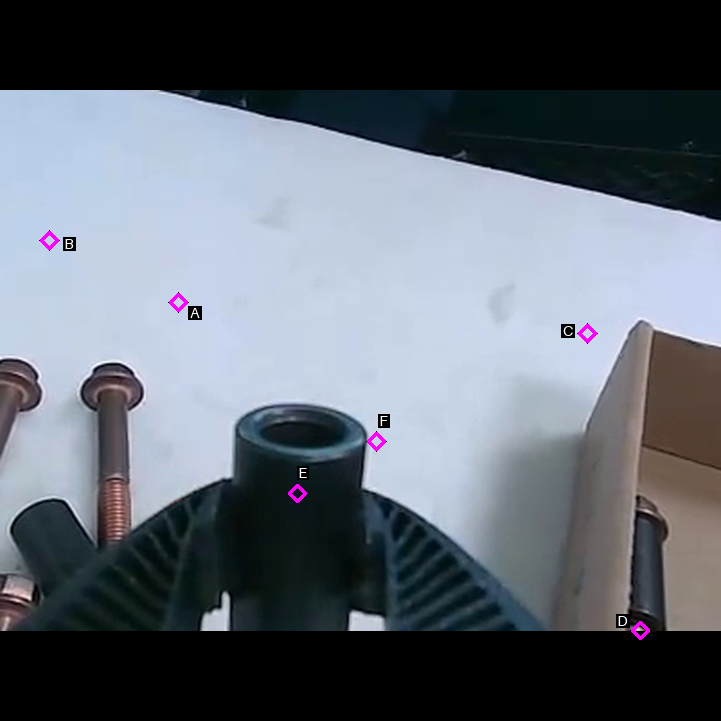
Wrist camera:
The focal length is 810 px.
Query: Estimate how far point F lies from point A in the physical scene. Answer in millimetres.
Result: approx. 100 mm
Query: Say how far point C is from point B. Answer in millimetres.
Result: approx. 227 mm
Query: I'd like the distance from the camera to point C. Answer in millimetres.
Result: approx. 340 mm
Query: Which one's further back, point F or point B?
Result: point B
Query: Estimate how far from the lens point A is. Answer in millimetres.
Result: approx. 317 mm
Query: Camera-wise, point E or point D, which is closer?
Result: point E
